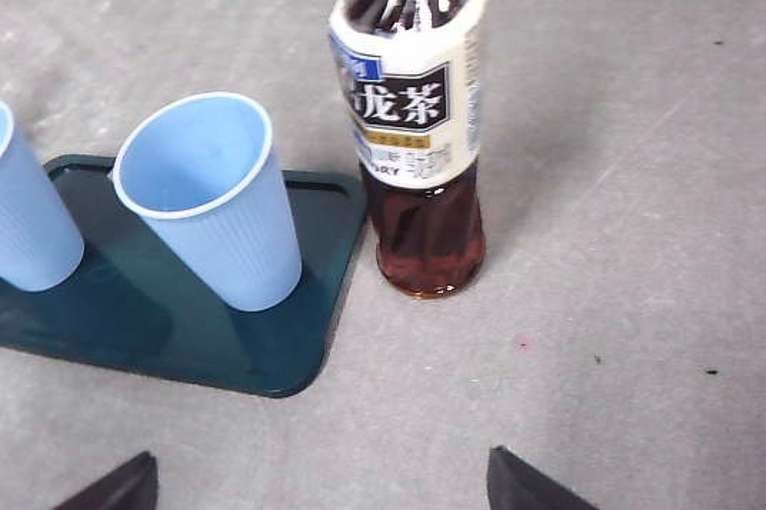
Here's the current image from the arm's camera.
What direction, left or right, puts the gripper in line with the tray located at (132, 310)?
Confirmed: left.
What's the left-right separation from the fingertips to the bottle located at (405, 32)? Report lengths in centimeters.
Looks like 2.9 centimeters to the right.
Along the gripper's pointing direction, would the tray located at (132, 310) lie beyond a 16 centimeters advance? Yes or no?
yes
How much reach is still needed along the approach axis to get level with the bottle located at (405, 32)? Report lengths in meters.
Still 0.139 meters.
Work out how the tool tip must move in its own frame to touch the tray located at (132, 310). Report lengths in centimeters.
Go 11.9 centimeters to the left, 7.2 centimeters down and 27.7 centimeters forward.
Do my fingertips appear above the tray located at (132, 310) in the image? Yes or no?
No.
